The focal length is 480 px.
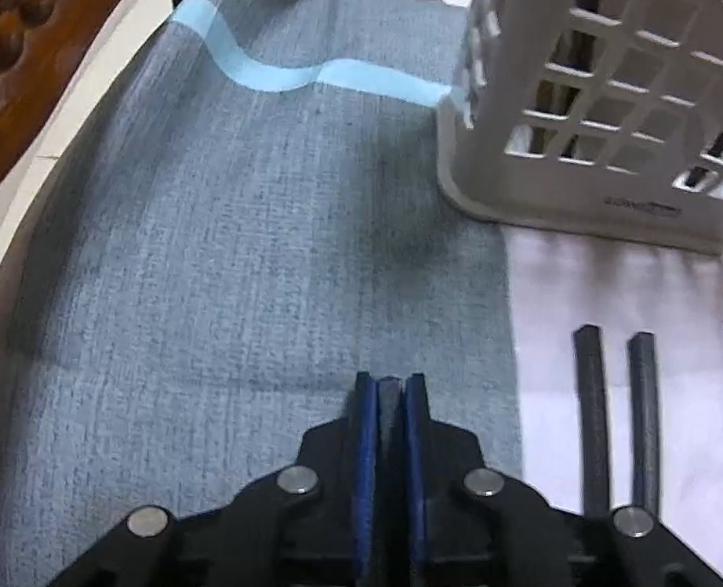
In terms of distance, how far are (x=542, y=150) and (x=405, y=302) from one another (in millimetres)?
63

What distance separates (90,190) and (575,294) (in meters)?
0.159

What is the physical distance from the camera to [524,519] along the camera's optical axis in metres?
0.067

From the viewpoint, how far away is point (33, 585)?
0.090 metres

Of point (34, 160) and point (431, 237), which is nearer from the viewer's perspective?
point (431, 237)

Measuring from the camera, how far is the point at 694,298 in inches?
5.98

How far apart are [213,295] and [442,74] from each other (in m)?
0.132

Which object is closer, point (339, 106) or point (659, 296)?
point (659, 296)

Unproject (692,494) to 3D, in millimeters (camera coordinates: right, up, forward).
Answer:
(107, -68, 121)

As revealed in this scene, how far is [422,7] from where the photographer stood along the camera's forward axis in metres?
0.212

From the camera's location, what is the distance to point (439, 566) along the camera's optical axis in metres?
0.065

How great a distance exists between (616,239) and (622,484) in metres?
0.089

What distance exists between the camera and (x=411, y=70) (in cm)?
18.7

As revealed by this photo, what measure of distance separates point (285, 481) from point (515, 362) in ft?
0.277

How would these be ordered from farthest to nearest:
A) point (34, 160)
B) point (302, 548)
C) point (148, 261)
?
point (34, 160)
point (148, 261)
point (302, 548)

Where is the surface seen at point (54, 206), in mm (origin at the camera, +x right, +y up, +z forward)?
(-92, 25, 121)

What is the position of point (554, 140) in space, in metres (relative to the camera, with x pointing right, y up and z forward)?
(0.055, 0.044, 0.126)

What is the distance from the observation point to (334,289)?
14.3 cm

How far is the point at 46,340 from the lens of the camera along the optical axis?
0.391 ft

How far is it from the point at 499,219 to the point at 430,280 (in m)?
0.035

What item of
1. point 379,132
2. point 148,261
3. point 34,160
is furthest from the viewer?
point 34,160

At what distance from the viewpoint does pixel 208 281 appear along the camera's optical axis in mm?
140

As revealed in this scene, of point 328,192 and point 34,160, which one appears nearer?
point 328,192
